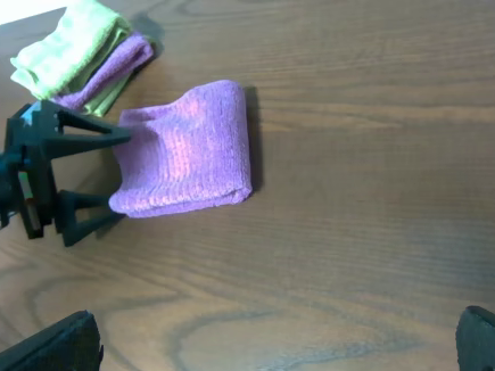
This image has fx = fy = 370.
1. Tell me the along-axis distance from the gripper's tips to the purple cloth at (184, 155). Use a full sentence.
To be level with the purple cloth at (184, 155), the gripper must still advance 10.9 inches.
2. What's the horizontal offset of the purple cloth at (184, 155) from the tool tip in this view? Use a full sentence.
For the fingers to line up with the purple cloth at (184, 155), the hand should shift 3.4 inches left.
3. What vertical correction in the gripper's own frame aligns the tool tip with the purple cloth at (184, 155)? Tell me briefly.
The gripper should go 1.4 inches down.
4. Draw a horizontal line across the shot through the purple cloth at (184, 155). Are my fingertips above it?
No.
